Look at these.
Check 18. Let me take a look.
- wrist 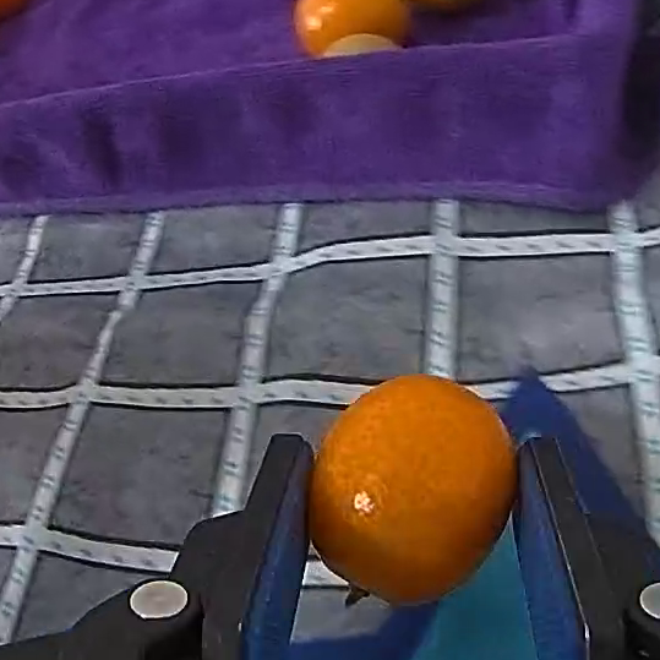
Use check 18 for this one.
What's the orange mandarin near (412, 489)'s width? ~0.030 m
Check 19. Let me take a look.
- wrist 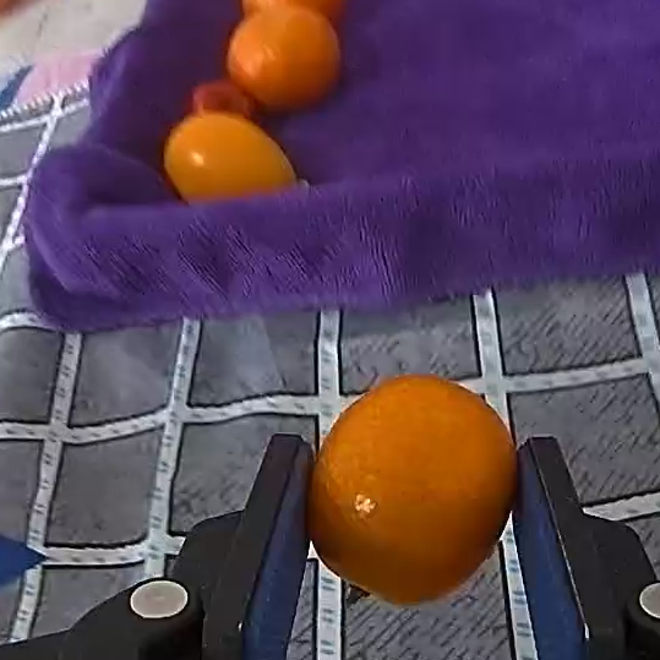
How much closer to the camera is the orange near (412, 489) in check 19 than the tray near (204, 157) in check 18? 0.092 m
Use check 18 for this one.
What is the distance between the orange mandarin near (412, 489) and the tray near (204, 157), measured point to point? ~0.124 m
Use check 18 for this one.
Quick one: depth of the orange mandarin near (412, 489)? ~0.101 m
